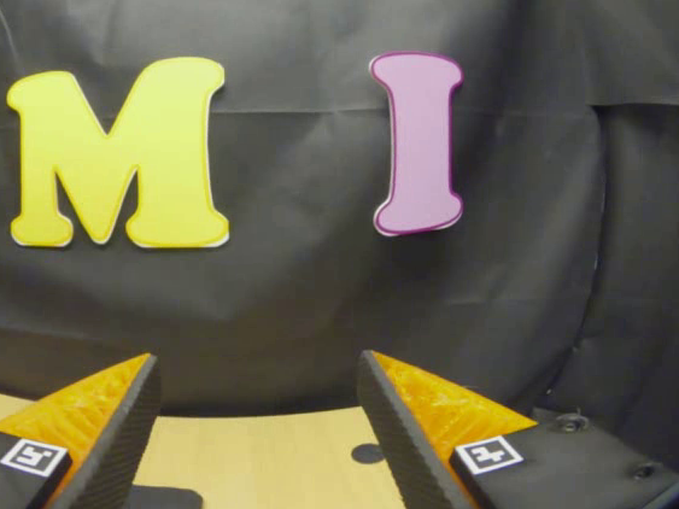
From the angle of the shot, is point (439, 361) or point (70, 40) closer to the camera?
point (70, 40)

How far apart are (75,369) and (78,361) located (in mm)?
25

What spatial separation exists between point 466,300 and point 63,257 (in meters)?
0.667

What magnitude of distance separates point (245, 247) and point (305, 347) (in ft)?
0.711

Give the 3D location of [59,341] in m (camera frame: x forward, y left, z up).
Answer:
(0.500, 0.443, -0.184)

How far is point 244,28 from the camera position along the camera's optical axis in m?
0.482

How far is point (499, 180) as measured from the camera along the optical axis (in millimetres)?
612

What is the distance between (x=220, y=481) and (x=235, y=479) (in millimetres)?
22

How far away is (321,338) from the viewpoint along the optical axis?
619mm

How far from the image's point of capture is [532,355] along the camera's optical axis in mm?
729

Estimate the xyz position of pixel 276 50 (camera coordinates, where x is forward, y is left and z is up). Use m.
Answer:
(0.498, 0.082, 0.345)

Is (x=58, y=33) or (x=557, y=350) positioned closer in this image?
(x=58, y=33)

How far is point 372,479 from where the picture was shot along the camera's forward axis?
46.7cm

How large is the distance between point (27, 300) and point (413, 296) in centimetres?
63.4

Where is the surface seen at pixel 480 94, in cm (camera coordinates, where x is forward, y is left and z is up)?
(56.7, -24.9, 28.6)

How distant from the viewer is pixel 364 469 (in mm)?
490

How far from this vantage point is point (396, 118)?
1.779ft

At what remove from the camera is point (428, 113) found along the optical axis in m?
0.550

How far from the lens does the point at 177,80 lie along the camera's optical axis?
468 mm

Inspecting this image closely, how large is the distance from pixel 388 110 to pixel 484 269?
1.125ft

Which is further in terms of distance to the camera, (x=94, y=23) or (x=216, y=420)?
(x=216, y=420)
